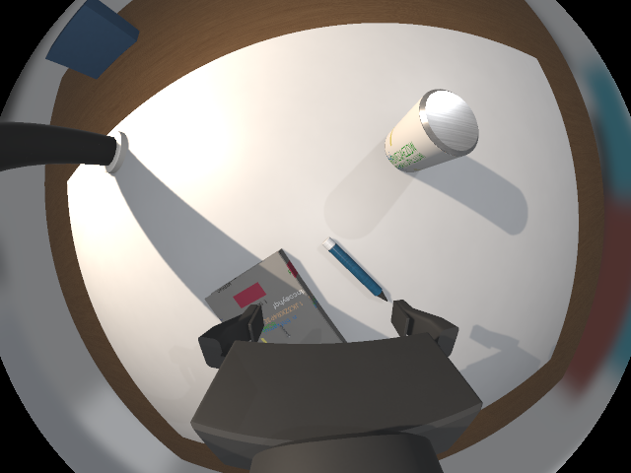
the marker at [353, 267]-the can at [433, 132] closer to camera = can
depth of the book at [277, 304] (cm) = 27.2
spatial distance the book at [277, 304] to the can at [433, 132] (cm) = 26.6
estimated depth of point [387, 331] (cm) = 29.6
deeper of point [168, 74] and point [299, 199] = point [168, 74]
depth reading for point [245, 88] (cm) = 25.0
point [521, 348] depth (from camera) (cm) = 29.7
lens-to-point [455, 310] distance (cm) = 28.6
